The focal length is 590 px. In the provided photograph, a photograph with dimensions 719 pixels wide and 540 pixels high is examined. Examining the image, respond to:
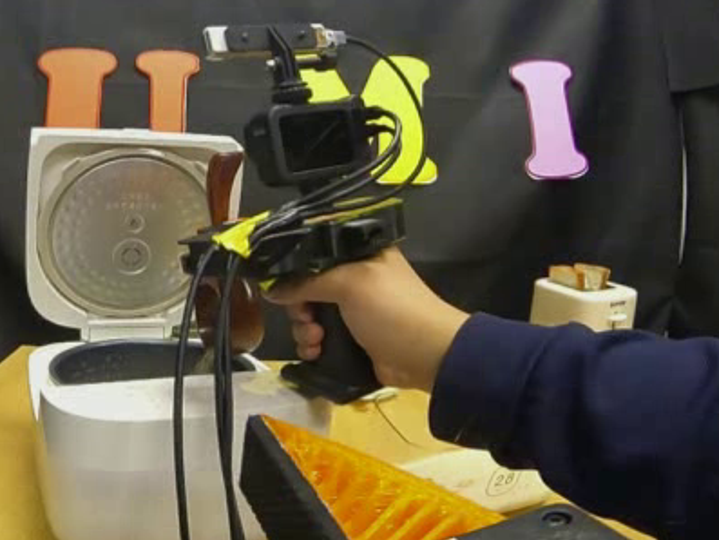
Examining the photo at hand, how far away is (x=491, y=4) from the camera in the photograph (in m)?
1.227

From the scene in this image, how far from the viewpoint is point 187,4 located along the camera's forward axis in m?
1.040

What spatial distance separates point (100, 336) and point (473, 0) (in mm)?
1158

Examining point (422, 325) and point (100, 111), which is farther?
point (100, 111)

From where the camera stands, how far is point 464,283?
1.246 meters

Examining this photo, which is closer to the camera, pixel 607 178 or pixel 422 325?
pixel 422 325

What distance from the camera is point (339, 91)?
116.5 cm

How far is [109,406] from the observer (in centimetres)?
34.1

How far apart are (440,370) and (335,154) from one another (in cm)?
18.0

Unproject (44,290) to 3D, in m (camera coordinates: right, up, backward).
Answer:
(-0.322, -0.033, -0.536)

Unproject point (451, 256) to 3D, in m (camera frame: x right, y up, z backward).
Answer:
(0.199, 0.026, -1.230)

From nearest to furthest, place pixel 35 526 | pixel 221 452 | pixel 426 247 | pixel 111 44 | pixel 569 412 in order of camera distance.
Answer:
pixel 569 412
pixel 221 452
pixel 35 526
pixel 111 44
pixel 426 247

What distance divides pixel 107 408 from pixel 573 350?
28.3 cm

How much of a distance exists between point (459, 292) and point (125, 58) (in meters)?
0.890

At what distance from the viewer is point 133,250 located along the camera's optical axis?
0.583 metres

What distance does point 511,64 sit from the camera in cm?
125.0

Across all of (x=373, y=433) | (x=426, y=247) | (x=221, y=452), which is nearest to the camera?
(x=221, y=452)

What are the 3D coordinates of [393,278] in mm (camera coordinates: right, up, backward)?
(23, -6, -373)

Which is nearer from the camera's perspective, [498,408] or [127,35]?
[498,408]

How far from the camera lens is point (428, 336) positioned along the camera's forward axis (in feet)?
1.158

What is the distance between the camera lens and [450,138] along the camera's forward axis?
1224mm

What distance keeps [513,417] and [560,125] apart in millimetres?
1122

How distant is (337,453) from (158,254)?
51.0 centimetres
